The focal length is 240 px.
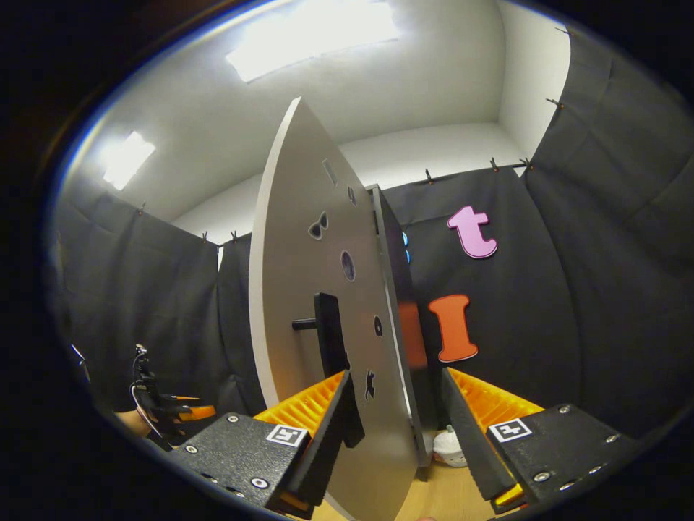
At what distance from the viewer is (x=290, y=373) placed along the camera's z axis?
12.6 centimetres

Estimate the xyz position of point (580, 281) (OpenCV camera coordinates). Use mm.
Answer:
(715, 72, 452)

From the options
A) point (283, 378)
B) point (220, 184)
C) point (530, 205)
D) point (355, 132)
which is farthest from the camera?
point (220, 184)

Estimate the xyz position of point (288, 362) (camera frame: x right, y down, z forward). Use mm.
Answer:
(-39, 70, 129)

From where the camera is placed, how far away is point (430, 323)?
2.273ft

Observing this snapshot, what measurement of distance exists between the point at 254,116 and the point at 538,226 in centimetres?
224.8

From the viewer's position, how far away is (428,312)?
27.97 inches

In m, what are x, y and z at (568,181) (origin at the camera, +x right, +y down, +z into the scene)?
(0.713, -0.316, 0.470)

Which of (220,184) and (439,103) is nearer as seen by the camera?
(439,103)

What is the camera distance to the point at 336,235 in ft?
0.872

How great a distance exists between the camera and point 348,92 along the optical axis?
1.441 meters

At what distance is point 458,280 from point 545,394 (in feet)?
1.819

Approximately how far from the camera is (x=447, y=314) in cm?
67.8

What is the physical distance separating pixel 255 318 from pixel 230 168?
9.134ft

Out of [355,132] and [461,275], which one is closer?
[461,275]

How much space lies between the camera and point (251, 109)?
4.916 feet

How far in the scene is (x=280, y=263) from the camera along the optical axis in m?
0.156

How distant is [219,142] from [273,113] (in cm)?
67.4

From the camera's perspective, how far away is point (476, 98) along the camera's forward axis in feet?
4.283

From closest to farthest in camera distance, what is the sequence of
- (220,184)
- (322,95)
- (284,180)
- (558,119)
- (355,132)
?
(284,180) → (558,119) → (322,95) → (355,132) → (220,184)

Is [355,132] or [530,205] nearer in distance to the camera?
[530,205]

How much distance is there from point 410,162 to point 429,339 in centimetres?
160.9

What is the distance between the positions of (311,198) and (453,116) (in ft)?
7.203
